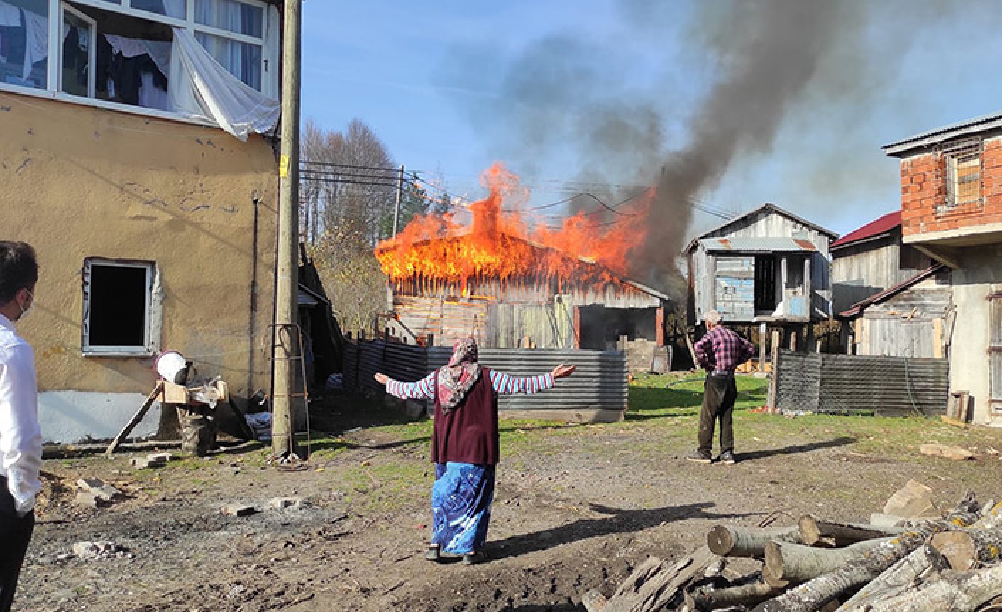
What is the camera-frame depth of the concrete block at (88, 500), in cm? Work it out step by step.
Edges: (74, 496), (107, 503)
Physical size across the view ≈ 31.9 cm
Size in the image = sqrt((107 - 74)^2 + (503 - 496)^2) = 34 px
Focal length ≈ 730 px
Depth = focal length * physical size / size in the image = 730 * 31.9 / 34 = 684.9 cm
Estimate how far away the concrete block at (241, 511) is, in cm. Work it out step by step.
Edges: (221, 510), (257, 510)
Physical size across the view ≈ 32.2 cm
Size in the image = 257 - 221 = 36 px
Depth = focal length * physical size / size in the image = 730 * 32.2 / 36 = 652.9 cm
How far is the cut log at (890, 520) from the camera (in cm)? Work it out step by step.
Edges: (869, 517), (904, 524)
Physical size across the view ≈ 26.5 cm
Size in the image = sqrt((904 - 869)^2 + (524 - 517)^2) = 36 px
Depth = focal length * physical size / size in the image = 730 * 26.5 / 36 = 537.4 cm
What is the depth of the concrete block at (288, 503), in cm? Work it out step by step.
Edges: (268, 503), (303, 503)
Physical size across the view ≈ 33.5 cm
Size in the image = 303 - 268 = 35 px
Depth = focal length * physical size / size in the image = 730 * 33.5 / 35 = 698.7 cm
